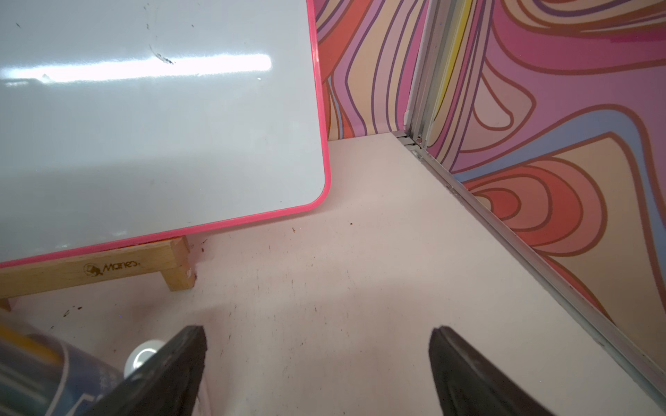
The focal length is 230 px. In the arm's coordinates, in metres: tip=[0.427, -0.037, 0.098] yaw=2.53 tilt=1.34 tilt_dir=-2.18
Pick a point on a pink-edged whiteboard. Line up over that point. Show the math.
Pink-edged whiteboard: pixel (144, 126)
Going straight down, the gripper lands at: (326, 402)
Gap right in the picture: about -0.139 m
Gap up in the picture: about 0.136 m
Picture right, in the arm's axes = (cos(yaw), sin(yaw)) = (cos(2.53), sin(2.53)) = (-0.819, 0.574)
Picture up, in the arm's axes = (-sin(yaw), cos(yaw)) = (-0.574, -0.819)
Move = gap right * picture right + gap up * picture up = -0.139 * (-0.819, 0.574) + 0.136 * (-0.574, -0.819) = (0.036, -0.191) m
Target = tip + move = (0.427, -0.037) + (0.036, -0.191) = (0.463, -0.228) m
Distance to move = sqrt(0.036^2 + (-0.191)^2) = 0.194 m
Lined up before the move (within 0.02 m)? 0.194 >= 0.02, so no
